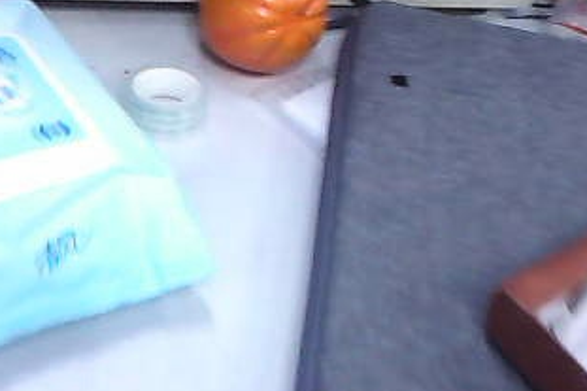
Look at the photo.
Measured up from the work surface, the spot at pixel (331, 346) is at 0.023 metres.
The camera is 0.303 metres above the work surface.
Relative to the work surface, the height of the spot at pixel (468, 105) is 0.031 metres.
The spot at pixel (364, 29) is 0.030 metres above the work surface.
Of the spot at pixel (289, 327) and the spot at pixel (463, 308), the spot at pixel (289, 327) is lower.
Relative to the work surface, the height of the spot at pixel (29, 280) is 0.033 metres.
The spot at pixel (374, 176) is 0.026 metres above the work surface.
